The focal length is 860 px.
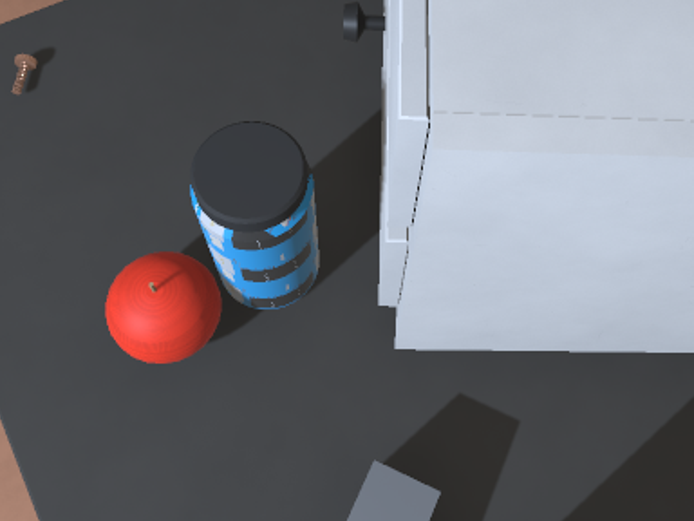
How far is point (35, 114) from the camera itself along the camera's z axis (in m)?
0.622

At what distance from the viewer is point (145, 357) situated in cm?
52.3

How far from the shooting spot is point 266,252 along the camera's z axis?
474 mm

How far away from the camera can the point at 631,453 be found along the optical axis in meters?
0.537

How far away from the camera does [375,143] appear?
2.013 ft

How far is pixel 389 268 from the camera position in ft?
1.606

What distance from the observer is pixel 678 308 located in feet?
1.550

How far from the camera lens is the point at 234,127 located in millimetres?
459
